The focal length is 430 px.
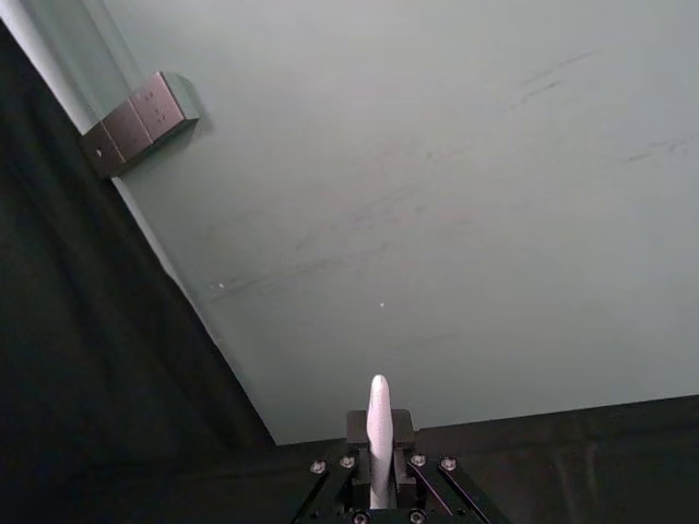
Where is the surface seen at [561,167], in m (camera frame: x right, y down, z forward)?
(0.296, -0.132, 0.595)

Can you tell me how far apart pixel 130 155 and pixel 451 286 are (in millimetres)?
633

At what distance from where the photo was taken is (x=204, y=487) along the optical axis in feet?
1.765

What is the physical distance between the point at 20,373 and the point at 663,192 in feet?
3.464

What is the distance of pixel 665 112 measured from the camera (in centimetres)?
53.3

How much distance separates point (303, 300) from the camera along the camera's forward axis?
32.88 inches

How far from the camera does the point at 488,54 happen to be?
1.889 feet

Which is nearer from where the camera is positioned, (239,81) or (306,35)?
(306,35)

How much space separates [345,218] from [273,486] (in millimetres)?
424

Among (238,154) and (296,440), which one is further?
(296,440)

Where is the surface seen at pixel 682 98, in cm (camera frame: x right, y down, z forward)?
(40.8, -20.1, 52.3)

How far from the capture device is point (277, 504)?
1.469ft

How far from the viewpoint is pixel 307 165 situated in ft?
2.382

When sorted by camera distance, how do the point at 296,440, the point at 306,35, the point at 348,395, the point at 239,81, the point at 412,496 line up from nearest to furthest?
the point at 412,496
the point at 306,35
the point at 239,81
the point at 348,395
the point at 296,440

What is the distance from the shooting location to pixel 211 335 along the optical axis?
95.9cm

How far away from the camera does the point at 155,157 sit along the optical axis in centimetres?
83.0

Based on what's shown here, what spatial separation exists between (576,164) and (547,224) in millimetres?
92

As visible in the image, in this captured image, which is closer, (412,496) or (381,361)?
(412,496)

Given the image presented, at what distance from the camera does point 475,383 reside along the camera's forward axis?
2.522 feet

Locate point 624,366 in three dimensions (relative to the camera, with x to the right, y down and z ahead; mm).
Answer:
(430, 163, 666)

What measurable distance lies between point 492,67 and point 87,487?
90.1 centimetres

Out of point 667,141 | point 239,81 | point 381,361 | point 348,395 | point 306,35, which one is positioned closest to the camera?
point 667,141

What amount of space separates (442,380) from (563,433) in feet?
1.412
